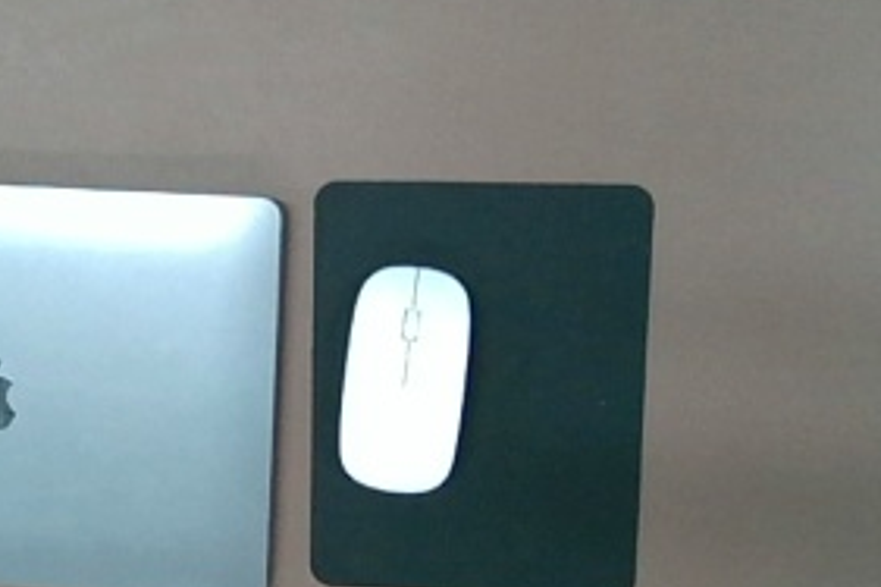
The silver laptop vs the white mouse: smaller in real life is the white mouse.
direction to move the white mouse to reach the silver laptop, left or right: left
